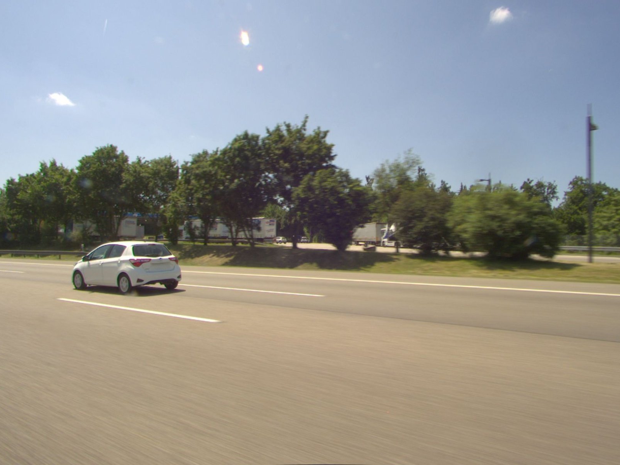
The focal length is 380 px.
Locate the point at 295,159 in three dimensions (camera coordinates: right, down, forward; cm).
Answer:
(-119, -560, 3073)

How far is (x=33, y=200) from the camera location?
4984 centimetres

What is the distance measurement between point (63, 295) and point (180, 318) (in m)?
5.64

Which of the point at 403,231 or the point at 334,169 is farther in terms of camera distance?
the point at 334,169

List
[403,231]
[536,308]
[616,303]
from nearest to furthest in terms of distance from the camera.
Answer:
[536,308]
[616,303]
[403,231]

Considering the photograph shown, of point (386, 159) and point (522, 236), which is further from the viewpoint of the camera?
point (386, 159)

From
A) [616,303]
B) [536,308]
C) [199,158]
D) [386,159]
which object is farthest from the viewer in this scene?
[199,158]

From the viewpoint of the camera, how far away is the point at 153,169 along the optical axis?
136 feet

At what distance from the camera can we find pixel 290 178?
2900 centimetres

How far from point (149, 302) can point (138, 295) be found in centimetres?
155

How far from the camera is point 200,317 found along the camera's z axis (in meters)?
7.50

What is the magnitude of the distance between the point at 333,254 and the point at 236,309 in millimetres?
18962

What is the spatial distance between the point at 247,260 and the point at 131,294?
1888cm

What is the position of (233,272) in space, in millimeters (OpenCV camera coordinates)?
(-3508, 1794, 17702)

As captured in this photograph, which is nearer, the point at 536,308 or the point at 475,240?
the point at 536,308

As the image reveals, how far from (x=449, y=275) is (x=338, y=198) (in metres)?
10.6

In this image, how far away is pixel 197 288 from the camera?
11.5 metres

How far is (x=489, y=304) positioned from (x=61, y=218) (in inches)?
2293

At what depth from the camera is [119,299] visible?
393 inches

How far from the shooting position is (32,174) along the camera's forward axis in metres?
52.3

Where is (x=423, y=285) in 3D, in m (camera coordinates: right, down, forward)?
(3.73, 1.68, 12.32)

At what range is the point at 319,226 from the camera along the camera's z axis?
26061mm

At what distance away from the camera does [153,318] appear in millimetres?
7478
